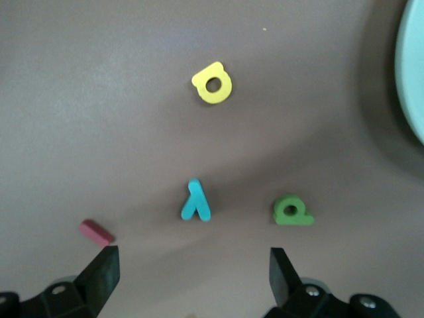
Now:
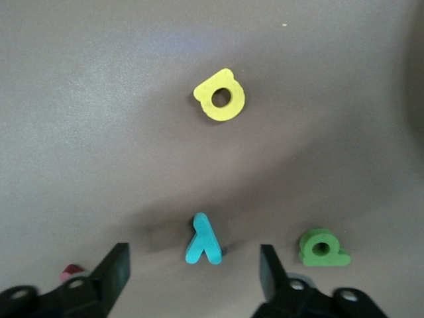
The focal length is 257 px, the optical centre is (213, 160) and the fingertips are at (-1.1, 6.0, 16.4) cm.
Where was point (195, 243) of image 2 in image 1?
[188, 203]
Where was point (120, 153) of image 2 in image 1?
[131, 127]
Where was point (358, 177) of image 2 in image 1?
[321, 153]
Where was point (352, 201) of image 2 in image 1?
[316, 173]
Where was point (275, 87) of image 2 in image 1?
[256, 78]
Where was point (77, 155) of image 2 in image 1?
[96, 129]
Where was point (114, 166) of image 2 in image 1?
[125, 138]
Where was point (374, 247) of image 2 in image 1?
[333, 211]
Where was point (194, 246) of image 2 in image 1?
[188, 205]
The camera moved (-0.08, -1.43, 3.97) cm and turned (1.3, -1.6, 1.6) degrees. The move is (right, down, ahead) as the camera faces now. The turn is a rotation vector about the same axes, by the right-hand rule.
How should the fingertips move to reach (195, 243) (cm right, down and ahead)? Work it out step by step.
In image 1: (188, 203)
Lens distortion: small
Without the rotation = (188, 203) rotated by (-1.3, 1.6, -1.6) degrees = (196, 209)
Disparity in y = 209 - 243 = -34 px
Pixels from centre = 209 - 160 = 49 px
Depth = (focal length × move down - pixels from centre × move ahead) / disparity = (257 × (-1.43) - 49 × 3.97) / (-34) = (-367.51 - 194.53) / (-34) = -562.04 / (-34) = 16.5 cm
Right of the camera = (x - centre x) × depth / focal length = (195 - 213) × 16.5 / 257 = -1.2 cm
Down from the camera = (y - centre y) × depth / focal length = (243 - 160) × 16.5 / 257 = 5.3 cm
Offset = (right, down, depth) - fingertips = (-1.2, 5.3, 16.5) - (-1.1, 6.0, 16.4) = (-0.1, -0.7, 0.1) cm
Would closing now pinch that exact spot? yes
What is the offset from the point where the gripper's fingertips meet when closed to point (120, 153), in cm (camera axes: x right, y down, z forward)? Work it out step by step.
In image 1: (131, 127)
Lens distortion: small
Without the rotation = (131, 127) rotated by (-1.3, 1.6, -1.6) degrees = (138, 135)
Disparity in x = 138 - 120 = 18 px
Pixels from centre = 138 - 213 = -75 px
Depth = (focal length × move right - pixels from centre × move ahead) / disparity = (257 × (-0.08) - (-75) × 3.97) / 18 = (-20.56 - (-297.75)) / 18 = 277.19 / 18 = 15.4 cm
Right of the camera = (x - centre x) × depth / focal length = (120 - 213) × 15.4 / 257 = -5.6 cm
Down from the camera = (y - centre y) × depth / focal length = (153 - 160) × 15.4 / 257 = -0.4 cm
Offset = (right, down, depth) - fingertips = (-5.6, -0.4, 15.4) - (-1.1, 6.0, 16.4) = (-4.5, -6.4, -1.0) cm
Would closing now pinch that exact spot? no
